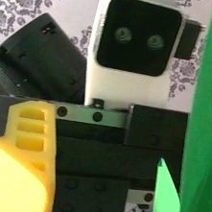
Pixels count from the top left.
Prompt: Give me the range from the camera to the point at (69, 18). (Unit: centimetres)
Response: 70.4 cm.

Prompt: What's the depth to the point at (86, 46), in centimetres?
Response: 71.9 cm.

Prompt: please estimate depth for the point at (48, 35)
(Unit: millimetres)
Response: 279 mm.

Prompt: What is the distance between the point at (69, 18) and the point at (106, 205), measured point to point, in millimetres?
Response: 533 mm.

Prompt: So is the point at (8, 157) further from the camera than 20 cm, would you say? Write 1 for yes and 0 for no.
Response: 0

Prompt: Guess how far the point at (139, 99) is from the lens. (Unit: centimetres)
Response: 22.6 cm.

